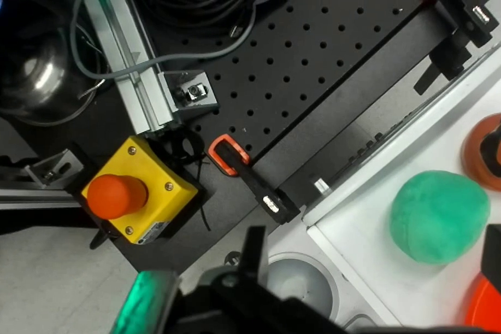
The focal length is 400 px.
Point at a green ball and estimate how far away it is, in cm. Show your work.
Pixel: (440, 212)
Endpoints: (415, 260), (458, 175)
Size in pixels = √((458 − 415)² + (260 − 175)²) = 95 px
Physical size ≈ 6.3 cm
Depth = focal length × physical size / size in pixels = 400 × 6.3 / 95 = 26.5 cm
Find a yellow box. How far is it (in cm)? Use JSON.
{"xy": [134, 162], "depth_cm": 37.1}
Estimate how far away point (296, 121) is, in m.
0.417
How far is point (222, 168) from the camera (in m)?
0.411
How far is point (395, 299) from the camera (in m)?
0.313
